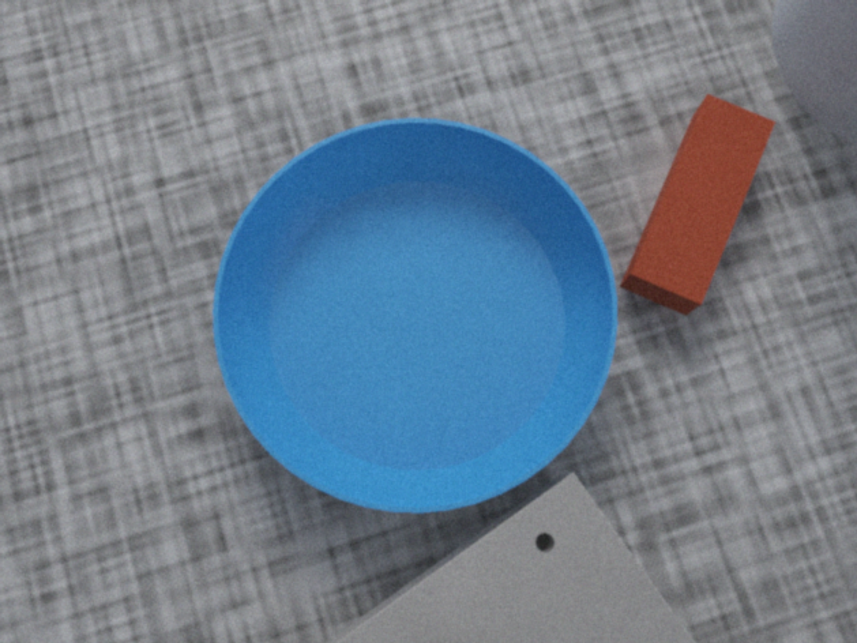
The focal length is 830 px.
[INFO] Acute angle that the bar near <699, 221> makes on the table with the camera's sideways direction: 65 degrees
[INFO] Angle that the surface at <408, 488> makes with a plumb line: 33 degrees
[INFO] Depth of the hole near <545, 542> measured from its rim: 0.8 centimetres
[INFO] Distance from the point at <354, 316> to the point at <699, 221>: 11.0 centimetres
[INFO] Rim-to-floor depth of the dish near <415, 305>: 2.1 centimetres
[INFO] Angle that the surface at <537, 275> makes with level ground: 0 degrees
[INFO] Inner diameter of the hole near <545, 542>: 0.5 centimetres
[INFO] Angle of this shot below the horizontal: 78 degrees
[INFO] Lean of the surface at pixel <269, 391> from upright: 36 degrees
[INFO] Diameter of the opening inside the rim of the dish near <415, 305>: 11.3 centimetres
